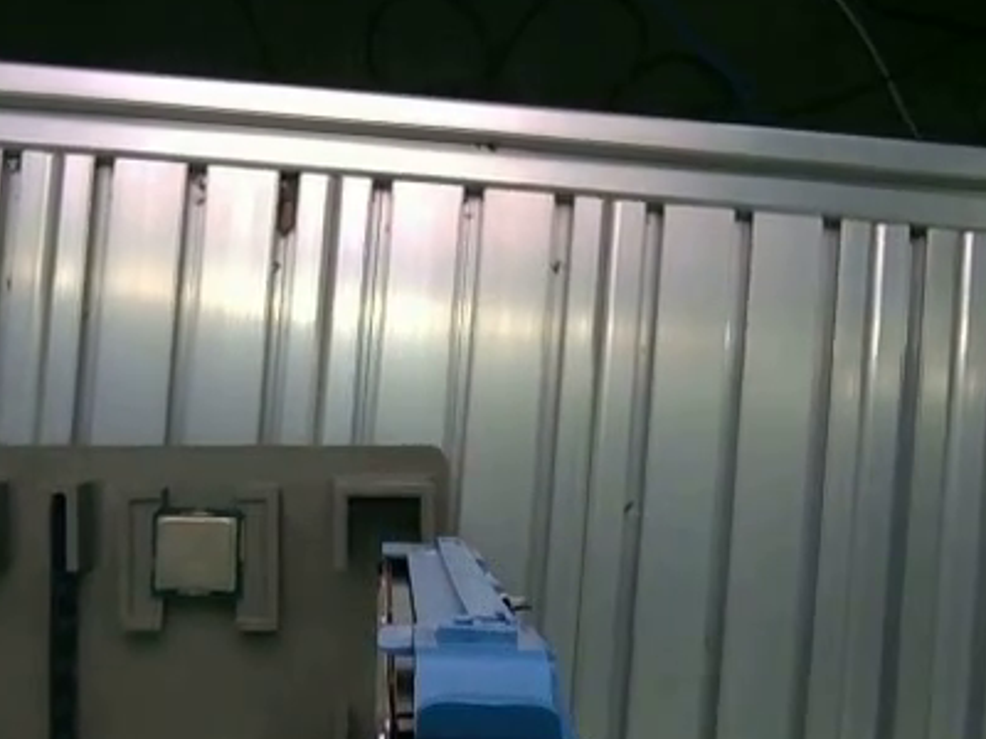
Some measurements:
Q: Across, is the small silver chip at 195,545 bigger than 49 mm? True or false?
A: False.
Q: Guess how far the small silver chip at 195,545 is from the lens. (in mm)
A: 396 mm.
